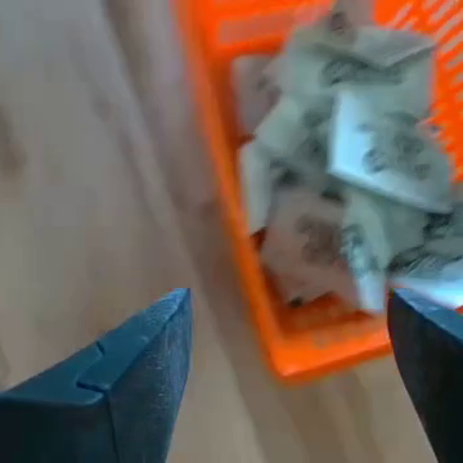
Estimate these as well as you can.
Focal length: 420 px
In this picture, the orange bin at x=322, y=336 is left of the gripper or right?
The answer is right.

What's the remaining forward stroke to the orange bin?
I'd say 0.035 m.

